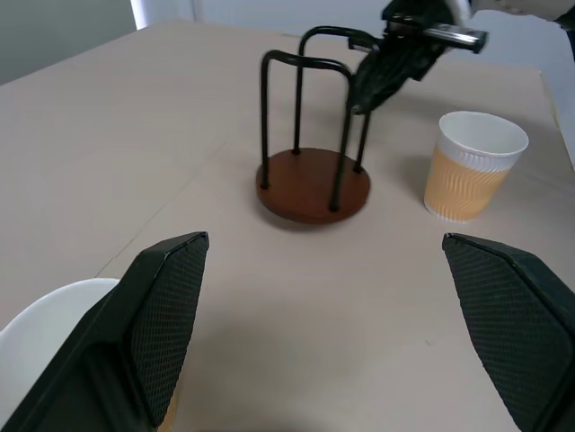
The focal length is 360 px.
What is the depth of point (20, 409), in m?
0.052
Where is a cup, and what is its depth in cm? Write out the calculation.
Position in the image: (473, 182)
Edges: (465, 221), (487, 115)
Size in the image = sqrt((487 - 465)^2 + (221 - 115)^2) = 108 px
Actual size ≈ 9.7 cm
Depth = focal length * actual size / size in the image = 360 * 9.7 / 108 = 32.3 cm
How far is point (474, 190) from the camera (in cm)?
30.1
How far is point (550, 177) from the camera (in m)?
0.379
